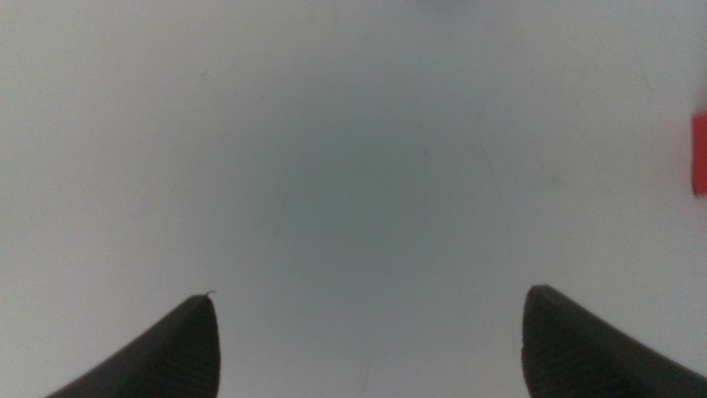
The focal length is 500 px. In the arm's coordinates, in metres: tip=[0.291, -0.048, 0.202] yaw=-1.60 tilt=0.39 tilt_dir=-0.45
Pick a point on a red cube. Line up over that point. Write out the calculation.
Red cube: at (700, 155)
Spot straight below the gripper: (311, 247)
Error right in the image ≈ 0.251 m
Error up in the image ≈ 0.050 m
Image right, in the arm's axes = (cos(yaw), sin(yaw)) = (cos(-1.60), sin(-1.60)) = (-0.029, -1.000)
Image up, in the arm's axes = (-sin(yaw), cos(yaw)) = (1.000, -0.029)
Move = error right * image right + error up * image up = 0.251 * (-0.029, -1.000) + 0.050 * (1.000, -0.029) = (0.043, -0.252) m
Target = tip + move = (0.291, -0.048) + (0.043, -0.252) = (0.334, -0.300) m
Length of the move = sqrt(0.043^2 + (-0.252)^2) = 0.256 m
Lined up to begin with (within 0.02 m)? 0.256 >= 0.02, so no
